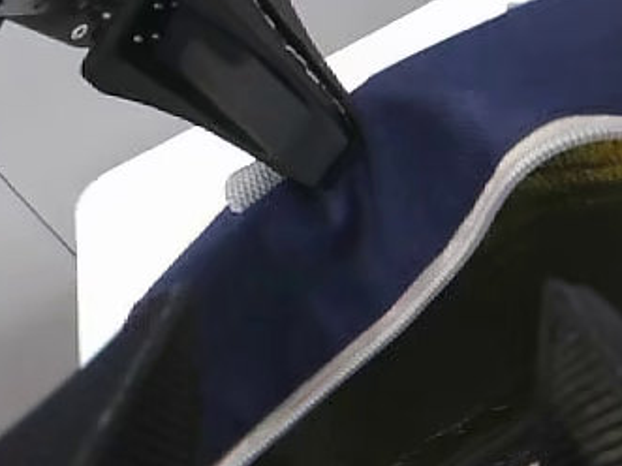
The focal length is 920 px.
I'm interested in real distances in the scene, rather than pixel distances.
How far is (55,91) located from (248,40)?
1.087 m

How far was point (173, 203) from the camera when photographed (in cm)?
66.7

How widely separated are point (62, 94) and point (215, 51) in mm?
1084

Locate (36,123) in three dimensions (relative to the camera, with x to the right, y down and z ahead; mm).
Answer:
(-386, -157, 1327)

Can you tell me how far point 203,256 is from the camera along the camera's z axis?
0.922 ft

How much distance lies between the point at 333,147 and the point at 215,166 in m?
0.401

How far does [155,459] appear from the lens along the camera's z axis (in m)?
0.101

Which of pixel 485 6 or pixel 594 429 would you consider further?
pixel 485 6

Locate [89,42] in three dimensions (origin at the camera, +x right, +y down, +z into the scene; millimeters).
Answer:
(-68, -59, 286)

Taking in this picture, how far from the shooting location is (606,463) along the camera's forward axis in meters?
0.091

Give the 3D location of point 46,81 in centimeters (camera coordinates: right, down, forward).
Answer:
(-36.5, -21.0, 129.1)

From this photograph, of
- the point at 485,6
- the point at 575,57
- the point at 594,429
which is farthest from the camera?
the point at 485,6

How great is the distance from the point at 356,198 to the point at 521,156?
0.199ft

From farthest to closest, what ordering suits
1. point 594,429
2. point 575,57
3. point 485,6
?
point 485,6, point 575,57, point 594,429

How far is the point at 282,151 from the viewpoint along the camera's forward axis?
0.284 meters

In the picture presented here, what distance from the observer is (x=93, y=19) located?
27.5cm

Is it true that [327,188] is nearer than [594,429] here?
No

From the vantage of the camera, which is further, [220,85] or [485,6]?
[485,6]

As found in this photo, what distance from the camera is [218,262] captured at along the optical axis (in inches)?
10.97

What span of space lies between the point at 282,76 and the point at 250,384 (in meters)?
0.093

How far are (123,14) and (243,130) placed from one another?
0.162 feet

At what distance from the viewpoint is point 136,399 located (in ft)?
0.307

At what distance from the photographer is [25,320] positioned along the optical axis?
60.94 inches
